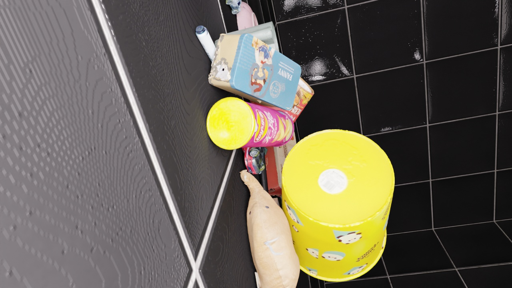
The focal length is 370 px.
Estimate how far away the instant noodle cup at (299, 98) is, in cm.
89.5
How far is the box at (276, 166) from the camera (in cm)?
90.8
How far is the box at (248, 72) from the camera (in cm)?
61.1
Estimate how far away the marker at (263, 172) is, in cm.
85.2
